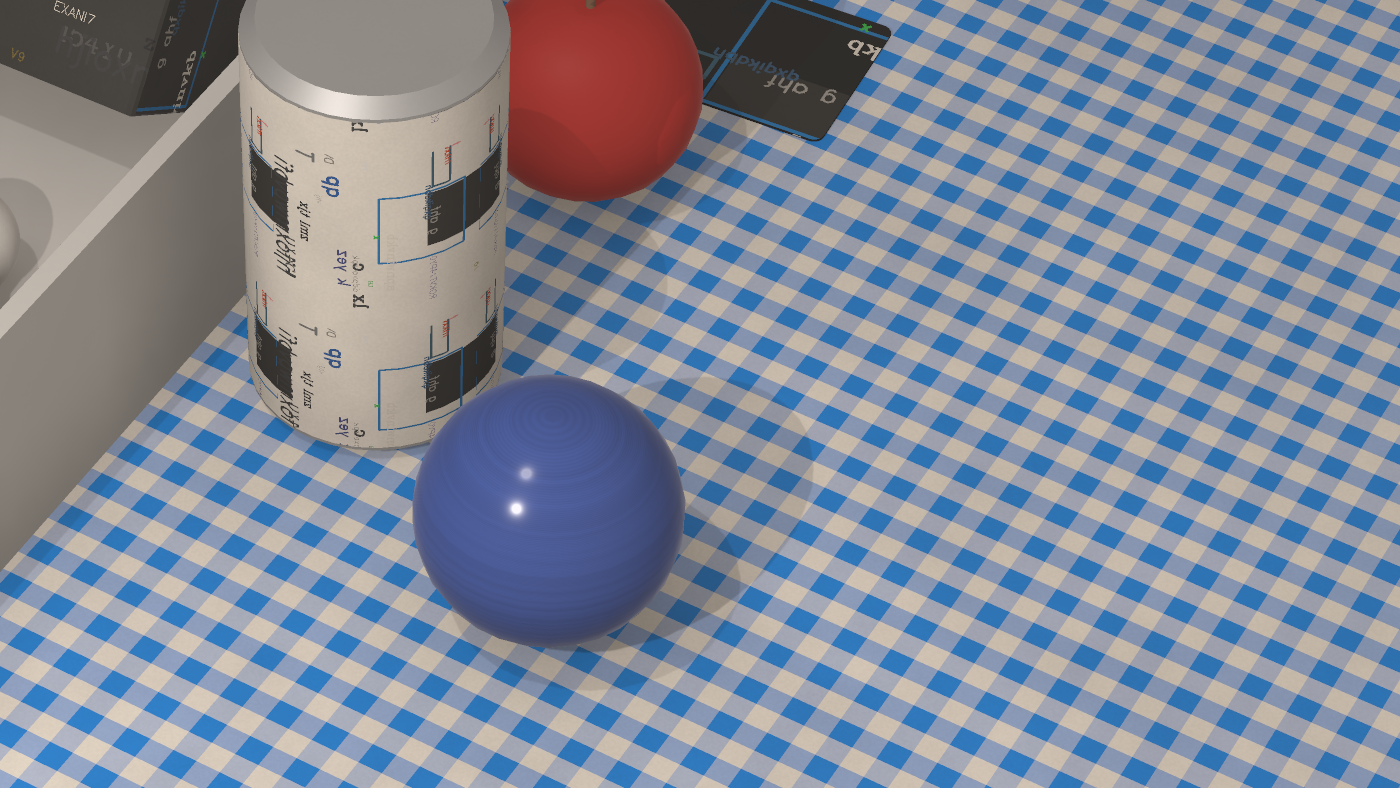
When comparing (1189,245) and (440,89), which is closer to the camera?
(440,89)

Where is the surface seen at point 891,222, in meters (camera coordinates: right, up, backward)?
(0.052, 0.047, -1.212)

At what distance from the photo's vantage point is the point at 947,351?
1178mm

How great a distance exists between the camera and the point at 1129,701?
1.095 meters

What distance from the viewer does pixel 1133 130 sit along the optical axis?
1243mm

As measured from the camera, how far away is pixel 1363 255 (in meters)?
1.212

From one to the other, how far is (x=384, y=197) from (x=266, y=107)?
36 mm

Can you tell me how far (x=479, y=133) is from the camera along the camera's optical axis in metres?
1.076

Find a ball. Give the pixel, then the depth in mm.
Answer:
(548, 511), 1051 mm

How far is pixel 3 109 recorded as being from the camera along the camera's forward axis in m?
1.221

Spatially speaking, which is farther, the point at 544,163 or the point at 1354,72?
the point at 1354,72

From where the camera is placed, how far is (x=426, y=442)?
1.139 m

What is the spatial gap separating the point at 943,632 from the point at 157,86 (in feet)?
0.844

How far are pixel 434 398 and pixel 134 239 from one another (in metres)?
0.087

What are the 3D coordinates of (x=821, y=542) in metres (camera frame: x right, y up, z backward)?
(0.031, -0.038, -1.128)

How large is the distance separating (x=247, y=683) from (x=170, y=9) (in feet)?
0.628

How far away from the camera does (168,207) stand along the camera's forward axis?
1116 millimetres
